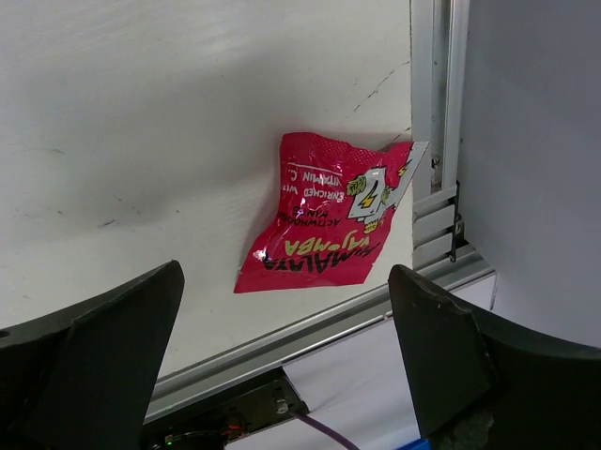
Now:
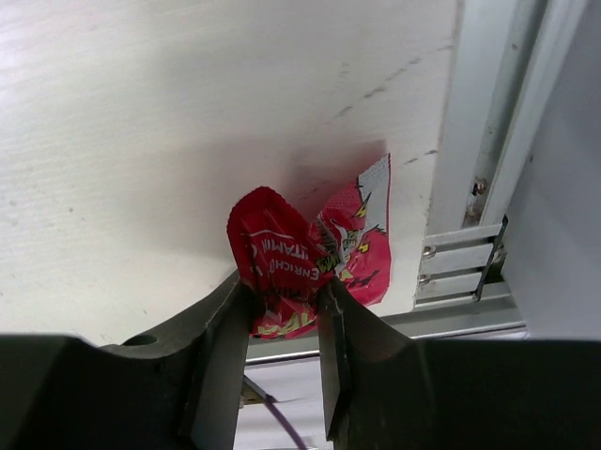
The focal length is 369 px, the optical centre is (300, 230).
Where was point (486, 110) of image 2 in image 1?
[432, 97]
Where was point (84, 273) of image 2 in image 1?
hidden
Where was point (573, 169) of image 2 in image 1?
[489, 128]
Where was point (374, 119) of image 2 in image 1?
[373, 111]
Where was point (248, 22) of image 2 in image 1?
[307, 63]
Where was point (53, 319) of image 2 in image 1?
hidden
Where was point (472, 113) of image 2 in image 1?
[425, 101]
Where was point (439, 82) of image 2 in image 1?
[405, 83]
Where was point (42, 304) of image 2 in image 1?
hidden
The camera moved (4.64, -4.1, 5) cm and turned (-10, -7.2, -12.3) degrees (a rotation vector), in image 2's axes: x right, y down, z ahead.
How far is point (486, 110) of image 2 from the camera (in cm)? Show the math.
In image 1: (432, 97)
Lens distortion: small
Corrected for the turn = (432, 97) rotated by (10, 7.2, 12.3) degrees = (537, 50)
Shift in y = 50 − 110 = -60 px
Pixels from centre = 50 − 230 = -180 px
Depth = (focal length × move down − pixels from centre × move ahead) / shift = (369 × (-4.1) − (-180) × 5) / (-60) = (-1512.9 − (-900)) / (-60) = -612.9 / (-60) = 10.2 cm
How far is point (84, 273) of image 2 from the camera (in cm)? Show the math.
In image 1: hidden, so can't triangulate
Estimated depth ≈ 14.5 cm
